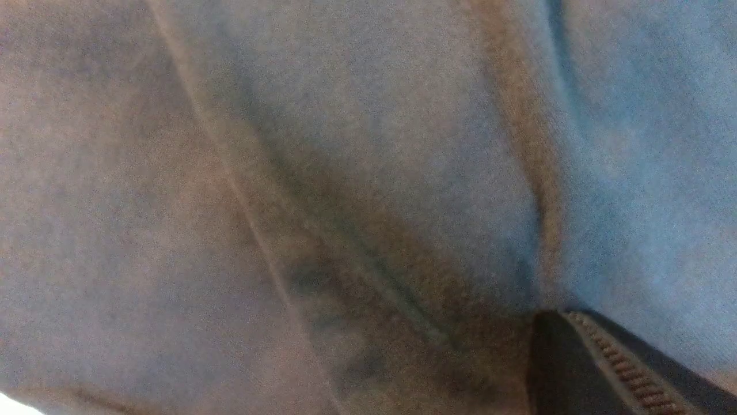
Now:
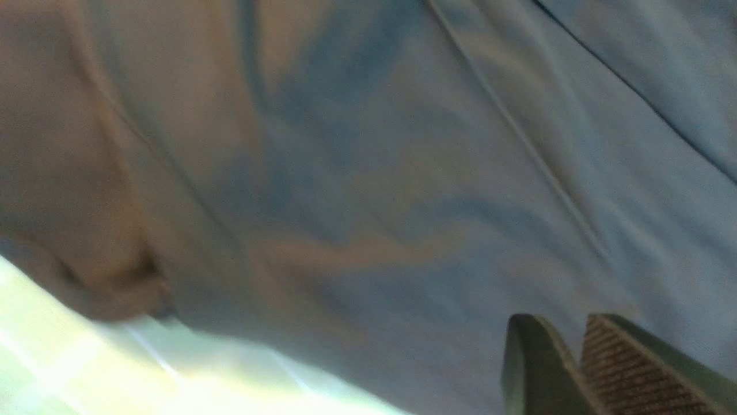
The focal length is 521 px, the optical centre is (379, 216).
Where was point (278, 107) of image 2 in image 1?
[549, 51]
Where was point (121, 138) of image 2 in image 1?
[239, 177]
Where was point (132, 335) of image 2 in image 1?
out of view
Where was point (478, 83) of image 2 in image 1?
out of view
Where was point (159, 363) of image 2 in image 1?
out of view
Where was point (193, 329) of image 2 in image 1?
out of view
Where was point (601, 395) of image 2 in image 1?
on the gripper
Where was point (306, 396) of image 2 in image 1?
out of view
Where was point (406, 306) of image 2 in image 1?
out of view
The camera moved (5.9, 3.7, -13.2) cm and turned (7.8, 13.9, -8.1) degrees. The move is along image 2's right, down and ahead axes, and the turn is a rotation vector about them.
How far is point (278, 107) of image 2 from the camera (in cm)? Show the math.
In image 1: (549, 51)
Lens distortion: small
With the camera's turn undone = (549, 51) rotated by (-7.8, -13.9, 8.1) degrees = (429, 147)
Parallax in x = 429 - 278 = 151 px
Pixels from centre = 429 - 379 = 50 px
Depth = (focal length * move right - pixels from centre * move ahead) / parallax = (521 * 5.9 - 50 * (-13.2)) / 151 = (3073.9 - (-660)) / 151 = 3733.9 / 151 = 24.7 cm
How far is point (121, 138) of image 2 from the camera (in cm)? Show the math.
In image 1: (239, 177)
Lens distortion: small
With the camera's turn undone = (239, 177) rotated by (-7.8, -13.9, 8.1) degrees = (95, 217)
Parallax in y = 217 - 138 = 79 px
Pixels from centre = 217 - 216 = 1 px
Depth = (focal length * move down - pixels from centre * move ahead) / parallax = (521 * 3.7 - 1 * (-13.2)) / 79 = (1927.7 - (-13.2)) / 79 = 1940.9 / 79 = 24.6 cm
